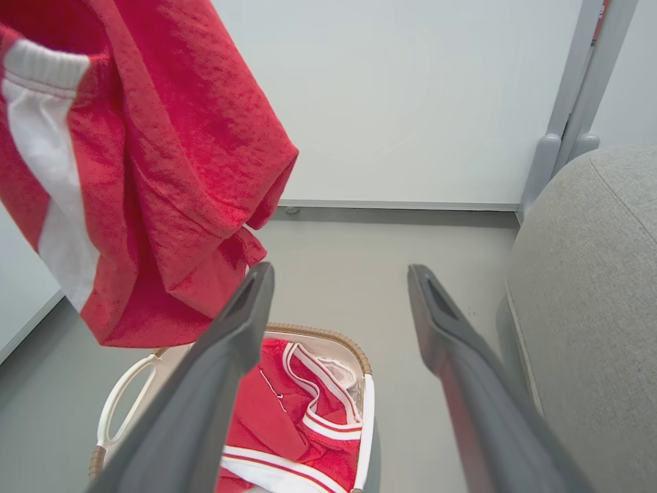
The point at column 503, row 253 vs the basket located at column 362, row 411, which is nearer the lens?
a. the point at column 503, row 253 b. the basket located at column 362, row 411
b. the basket located at column 362, row 411
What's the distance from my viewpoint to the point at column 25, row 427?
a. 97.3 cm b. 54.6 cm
b. 54.6 cm
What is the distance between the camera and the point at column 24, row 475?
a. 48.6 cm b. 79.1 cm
a. 48.6 cm
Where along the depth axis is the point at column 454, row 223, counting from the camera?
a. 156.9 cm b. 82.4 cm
b. 82.4 cm
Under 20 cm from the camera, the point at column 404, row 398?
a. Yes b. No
b. No
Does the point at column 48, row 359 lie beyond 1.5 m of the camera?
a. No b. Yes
a. No
